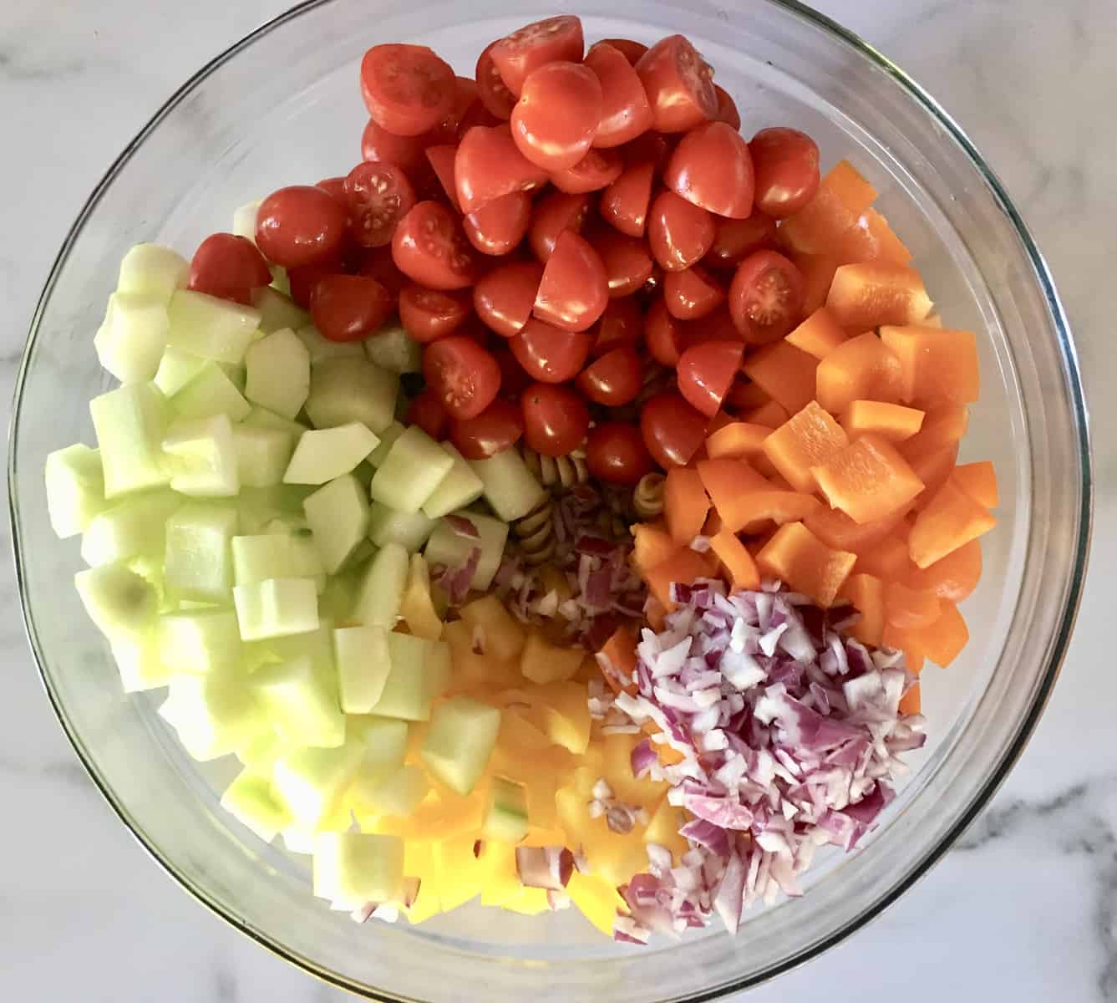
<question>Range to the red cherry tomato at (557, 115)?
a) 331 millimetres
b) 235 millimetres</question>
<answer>a</answer>
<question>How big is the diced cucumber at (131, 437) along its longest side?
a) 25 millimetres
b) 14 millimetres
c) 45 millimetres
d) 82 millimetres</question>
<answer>a</answer>
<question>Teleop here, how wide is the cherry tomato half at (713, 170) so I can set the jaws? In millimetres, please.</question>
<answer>20 millimetres</answer>
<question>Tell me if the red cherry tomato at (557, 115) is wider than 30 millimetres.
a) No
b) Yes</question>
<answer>a</answer>
